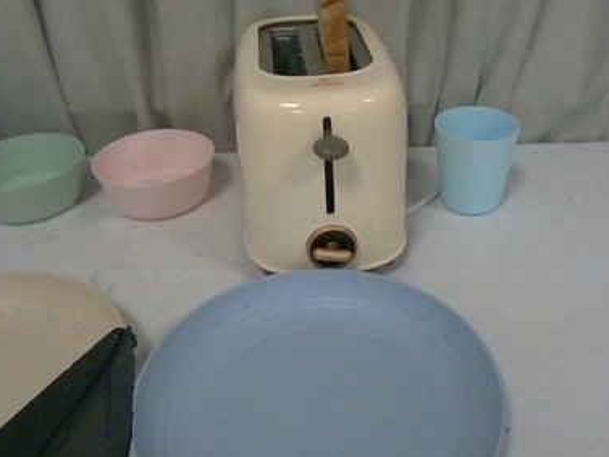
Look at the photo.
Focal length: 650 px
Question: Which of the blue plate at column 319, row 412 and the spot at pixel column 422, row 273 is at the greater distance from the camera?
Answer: The spot at pixel column 422, row 273 sits farther back.

